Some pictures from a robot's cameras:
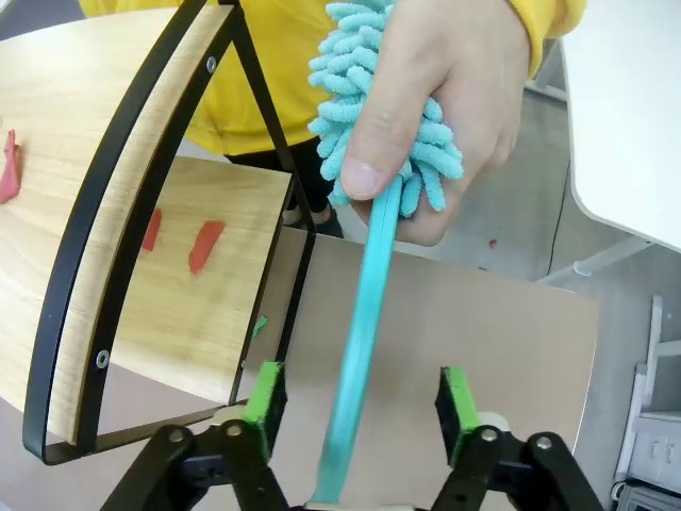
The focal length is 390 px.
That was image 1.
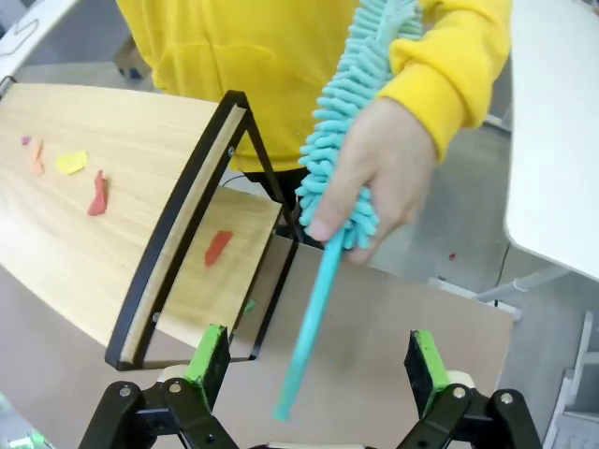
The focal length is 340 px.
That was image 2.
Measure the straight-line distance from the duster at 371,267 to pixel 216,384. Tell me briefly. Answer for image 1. approx 205 millimeters
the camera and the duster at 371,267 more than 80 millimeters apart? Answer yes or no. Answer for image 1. yes
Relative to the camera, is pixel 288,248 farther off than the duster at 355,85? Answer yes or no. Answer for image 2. yes
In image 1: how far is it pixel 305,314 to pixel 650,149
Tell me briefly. Best guess: 554 millimeters.
